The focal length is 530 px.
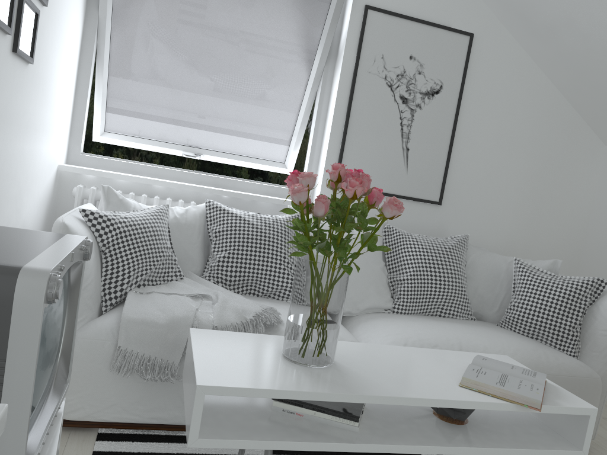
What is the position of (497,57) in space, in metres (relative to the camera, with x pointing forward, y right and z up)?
(3.31, 1.22, 1.07)

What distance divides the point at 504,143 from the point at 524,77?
17.2 inches

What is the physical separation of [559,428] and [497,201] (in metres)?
1.97

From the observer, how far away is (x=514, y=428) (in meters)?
1.69

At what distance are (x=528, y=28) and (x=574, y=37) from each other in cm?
30

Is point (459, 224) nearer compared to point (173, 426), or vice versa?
point (173, 426)

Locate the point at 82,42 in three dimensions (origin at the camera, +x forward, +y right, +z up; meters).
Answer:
(2.84, -1.20, 1.00)

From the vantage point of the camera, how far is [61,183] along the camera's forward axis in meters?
2.77

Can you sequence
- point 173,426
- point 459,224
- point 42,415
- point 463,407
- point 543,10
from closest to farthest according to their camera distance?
point 42,415, point 463,407, point 173,426, point 543,10, point 459,224

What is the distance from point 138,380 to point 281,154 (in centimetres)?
198

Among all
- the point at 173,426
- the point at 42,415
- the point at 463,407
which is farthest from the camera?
the point at 173,426

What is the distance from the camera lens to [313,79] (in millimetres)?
3224

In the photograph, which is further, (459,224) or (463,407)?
(459,224)

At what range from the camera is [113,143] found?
330 cm

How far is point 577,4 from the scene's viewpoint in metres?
2.74

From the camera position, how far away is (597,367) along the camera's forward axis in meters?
2.53

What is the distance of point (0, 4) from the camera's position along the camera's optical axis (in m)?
1.52

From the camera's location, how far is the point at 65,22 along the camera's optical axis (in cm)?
240

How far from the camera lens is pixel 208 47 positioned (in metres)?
3.05

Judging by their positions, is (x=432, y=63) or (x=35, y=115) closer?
(x=35, y=115)

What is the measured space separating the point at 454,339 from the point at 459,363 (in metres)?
0.60

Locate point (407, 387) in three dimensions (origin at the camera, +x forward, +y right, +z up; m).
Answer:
(1.50, 0.30, -0.46)

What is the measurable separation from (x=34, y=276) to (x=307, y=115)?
9.01 ft
